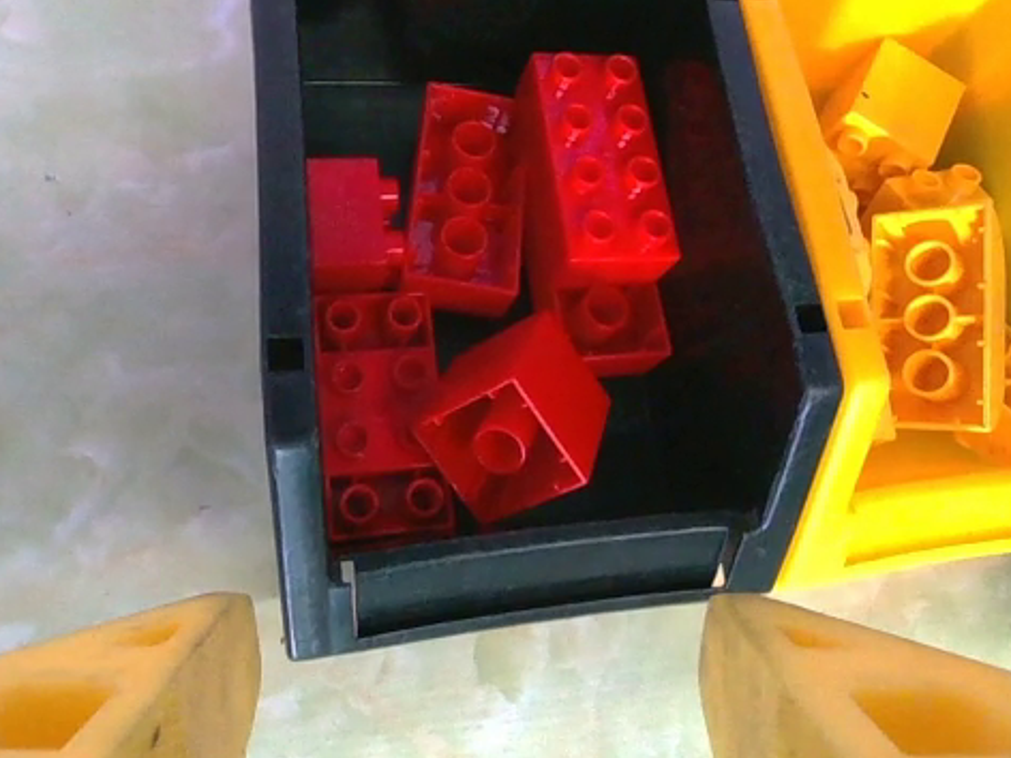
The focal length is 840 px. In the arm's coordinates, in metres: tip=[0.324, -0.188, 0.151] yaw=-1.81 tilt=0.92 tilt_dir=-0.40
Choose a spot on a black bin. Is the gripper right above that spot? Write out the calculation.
Black bin: at (273, 236)
Spot straight below the gripper: (381, 622)
Gap right in the picture ≈ -0.030 m
Gap up in the picture ≈ 0.069 m
Picture right, in the arm's axes = (cos(yaw), sin(yaw)) = (cos(-1.81), sin(-1.81)) = (-0.237, -0.972)
Picture up, in the arm's axes = (-sin(yaw), cos(yaw)) = (0.972, -0.237)
Move = gap right × picture right + gap up × picture up = -0.030 × (-0.237, -0.972) + 0.069 × (0.972, -0.237) = (0.074, 0.013) m
Target = tip + move = (0.324, -0.188) + (0.074, 0.013) = (0.398, -0.175) m
Length of the move = √(0.074² + 0.013²) = 0.075 m
Lined up (within 0.02 m)? 0.075 ≥ 0.02, so no
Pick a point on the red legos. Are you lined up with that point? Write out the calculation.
Red legos: at (523, 247)
Spot straight below the gripper: (381, 622)
Gap right in the picture ≈ 0.037 m
Gap up in the picture ≈ 0.105 m
Picture right, in the arm's axes = (cos(yaw), sin(yaw)) = (cos(-1.81), sin(-1.81)) = (-0.237, -0.972)
Picture up, in the arm's axes = (-sin(yaw), cos(yaw)) = (0.972, -0.237)
Move = gap right × picture right + gap up × picture up = 0.037 × (-0.237, -0.972) + 0.105 × (0.972, -0.237) = (0.093, -0.061) m
Target = tip + move = (0.324, -0.188) + (0.093, -0.061) = (0.417, -0.249) m
Length of the move = √(0.093² + (-0.061)²) = 0.111 m
Lined up (within 0.02 m)? 0.111 ≥ 0.02, so no
